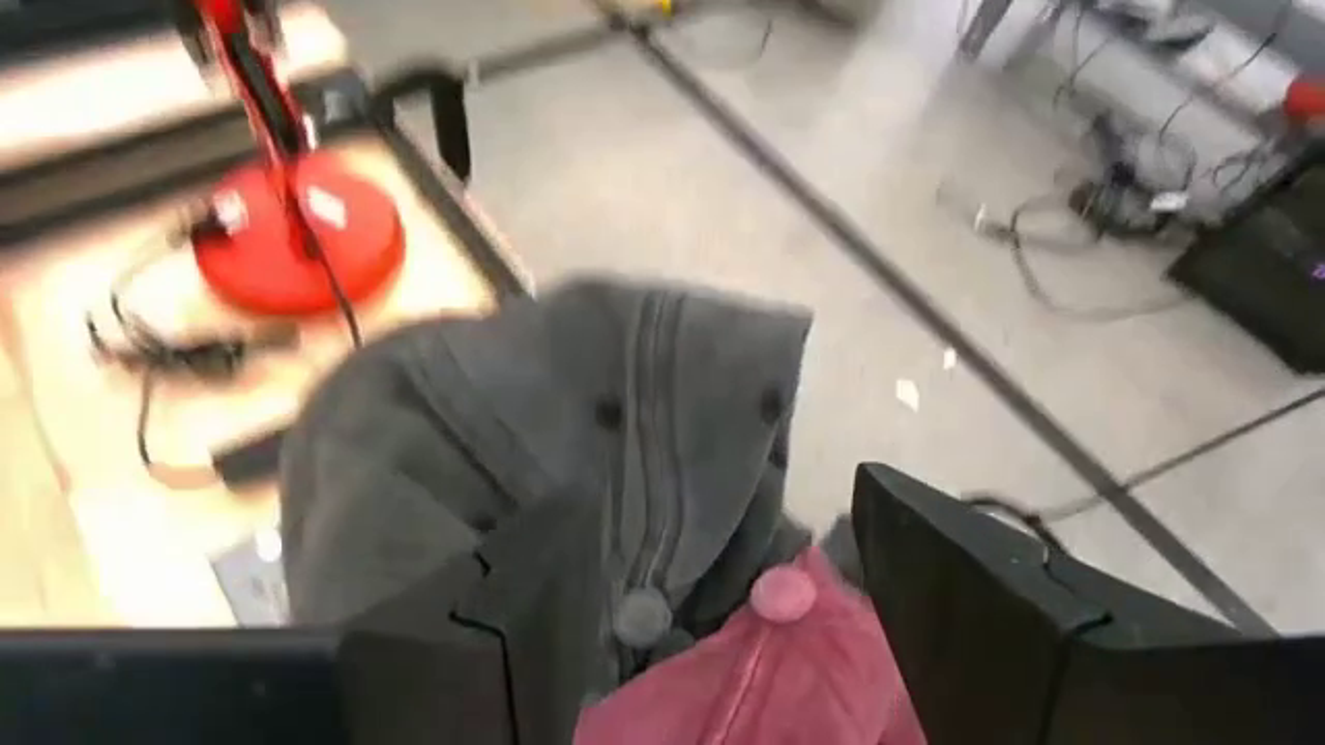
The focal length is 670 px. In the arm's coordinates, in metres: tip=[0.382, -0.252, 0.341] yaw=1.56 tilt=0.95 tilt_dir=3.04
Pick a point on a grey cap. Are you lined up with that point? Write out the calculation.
Grey cap: at (560, 425)
Going straight down, the gripper lands at: (609, 725)
Error right in the image ≈ -0.032 m
Error up in the image ≈ 0.057 m
Image right, in the arm's axes = (cos(yaw), sin(yaw)) = (cos(1.56), sin(1.56)) = (0.011, 1.000)
Image up, in the arm's axes = (-sin(yaw), cos(yaw)) = (-1.000, 0.011)
Move = error right · image right + error up · image up = -0.032 · (0.011, 1.000) + 0.057 · (-1.000, 0.011) = (-0.057, -0.031) m
New position = tip + move = (0.382, -0.252) + (-0.057, -0.031) = (0.325, -0.283) m
Distance to move = √((-0.057)² + (-0.031)²) = 0.065 m
Lined up (within 0.02 m)? 0.065 ≥ 0.02, so no
